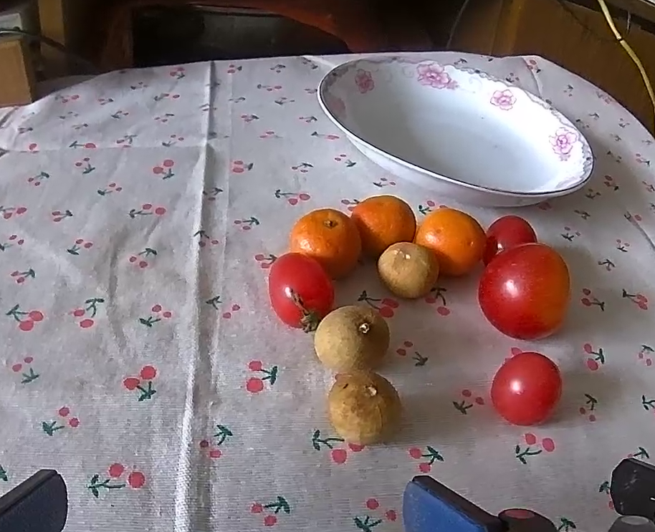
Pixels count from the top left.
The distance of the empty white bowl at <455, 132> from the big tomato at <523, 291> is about eighteen centimetres.
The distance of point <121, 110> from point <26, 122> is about seven centimetres.
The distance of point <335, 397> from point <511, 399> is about seven centimetres.
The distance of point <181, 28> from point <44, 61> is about thirteen centimetres.
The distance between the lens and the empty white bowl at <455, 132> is thirty-seven centimetres.
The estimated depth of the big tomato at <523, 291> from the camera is twenty-one centimetres.
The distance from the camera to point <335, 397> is eighteen centimetres.
